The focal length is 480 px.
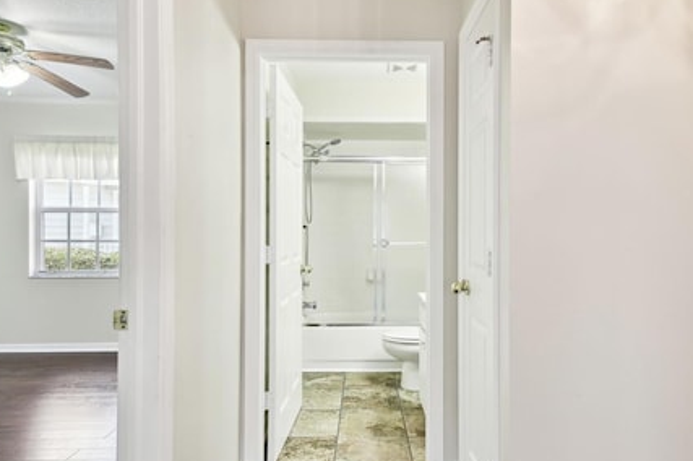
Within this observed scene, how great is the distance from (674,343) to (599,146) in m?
0.65

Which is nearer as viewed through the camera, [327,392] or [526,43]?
[526,43]

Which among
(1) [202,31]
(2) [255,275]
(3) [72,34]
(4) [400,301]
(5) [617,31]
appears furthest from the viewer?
(4) [400,301]

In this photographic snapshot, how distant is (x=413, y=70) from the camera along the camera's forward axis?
3821 mm

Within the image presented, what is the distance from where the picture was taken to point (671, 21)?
56.2 inches

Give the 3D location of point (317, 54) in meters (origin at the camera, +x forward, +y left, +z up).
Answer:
(2.32, 0.14, 0.85)

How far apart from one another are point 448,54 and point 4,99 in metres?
4.61

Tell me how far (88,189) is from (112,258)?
78 centimetres

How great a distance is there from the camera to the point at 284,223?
8.74 feet

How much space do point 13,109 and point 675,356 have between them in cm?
577

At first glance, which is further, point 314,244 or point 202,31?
point 314,244

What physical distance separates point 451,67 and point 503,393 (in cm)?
155

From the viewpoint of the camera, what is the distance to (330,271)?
4871 millimetres

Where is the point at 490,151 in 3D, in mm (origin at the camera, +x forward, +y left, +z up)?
(1742, -536, 290)

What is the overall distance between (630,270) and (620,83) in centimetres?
57

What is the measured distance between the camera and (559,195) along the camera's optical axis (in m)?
1.44

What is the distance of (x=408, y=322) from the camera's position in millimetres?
4722

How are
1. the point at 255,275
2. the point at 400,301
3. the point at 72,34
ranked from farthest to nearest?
the point at 400,301 > the point at 72,34 > the point at 255,275

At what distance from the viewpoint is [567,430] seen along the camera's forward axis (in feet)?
4.70

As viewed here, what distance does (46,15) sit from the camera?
9.71ft

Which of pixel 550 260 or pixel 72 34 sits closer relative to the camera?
pixel 550 260

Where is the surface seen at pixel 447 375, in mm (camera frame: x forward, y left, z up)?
(2310, -496, -713)

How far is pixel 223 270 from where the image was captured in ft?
6.68
